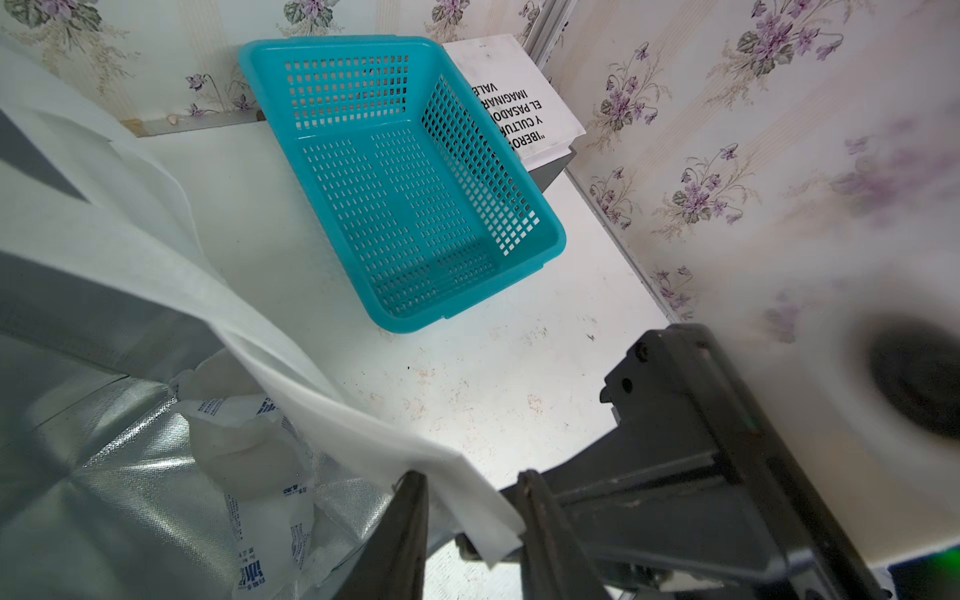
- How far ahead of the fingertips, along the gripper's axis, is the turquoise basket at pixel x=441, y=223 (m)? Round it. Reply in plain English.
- The approach-axis offset between the TCP and the turquoise basket at pixel x=441, y=223 is 0.42 m.
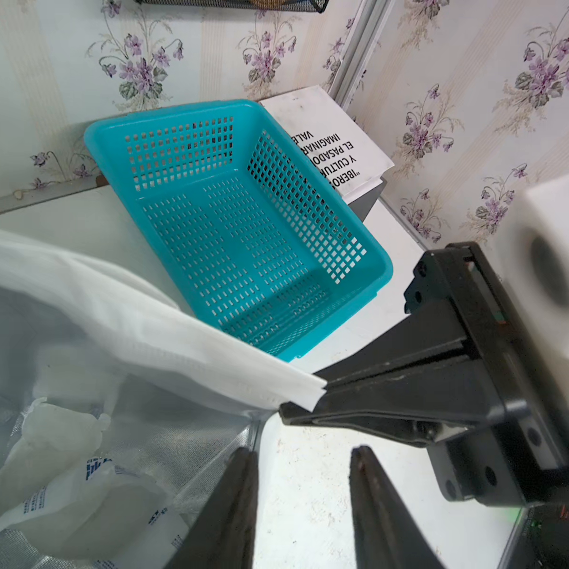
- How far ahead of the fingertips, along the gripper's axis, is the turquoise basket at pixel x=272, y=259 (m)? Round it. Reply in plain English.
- The approach-axis offset between the TCP and the turquoise basket at pixel x=272, y=259 is 0.40 m.
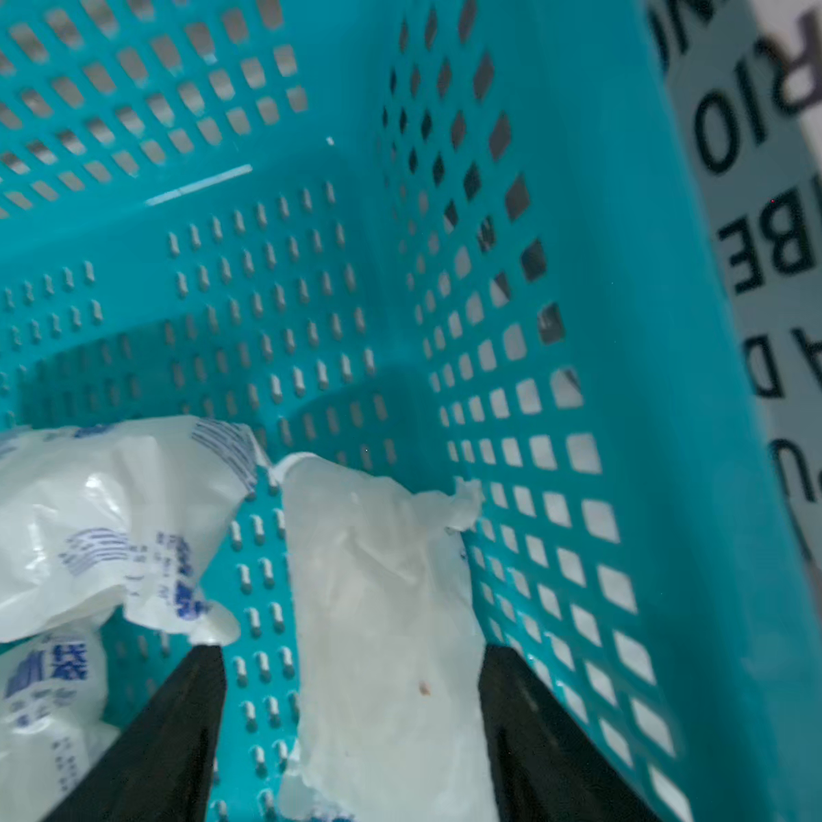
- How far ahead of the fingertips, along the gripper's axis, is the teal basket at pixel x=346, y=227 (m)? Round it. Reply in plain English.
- The approach-axis offset between the TCP and the teal basket at pixel x=346, y=227 is 0.11 m.
